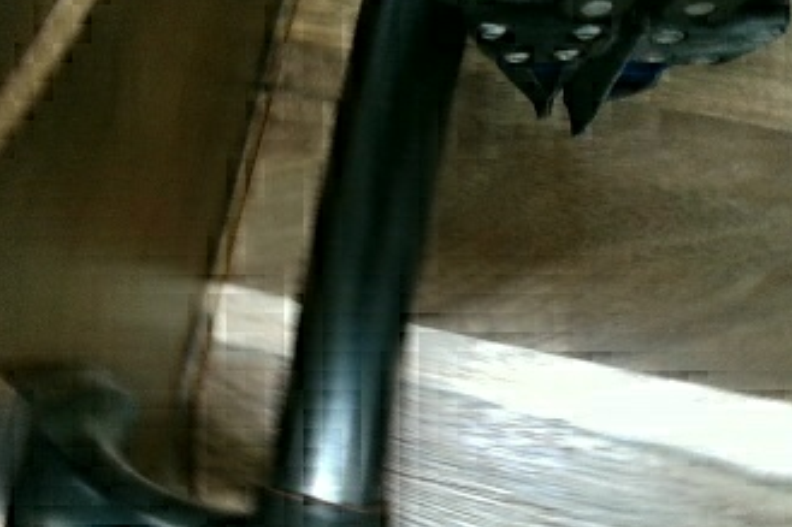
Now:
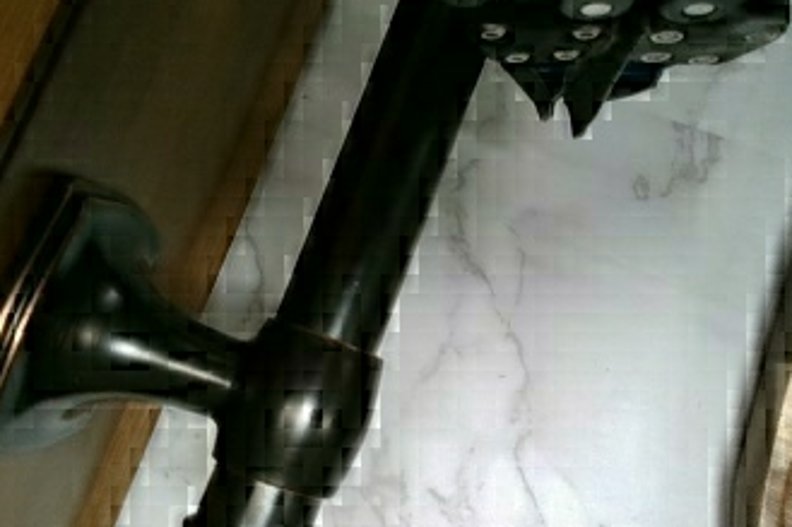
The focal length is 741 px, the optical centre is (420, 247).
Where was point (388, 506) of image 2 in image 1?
out of view
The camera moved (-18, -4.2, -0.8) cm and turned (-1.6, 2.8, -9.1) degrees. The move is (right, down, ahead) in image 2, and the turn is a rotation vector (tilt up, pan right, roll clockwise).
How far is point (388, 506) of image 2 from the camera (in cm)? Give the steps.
Match in image 1: out of view, so can't triangulate
Depth by eye ≈ 21.3 cm
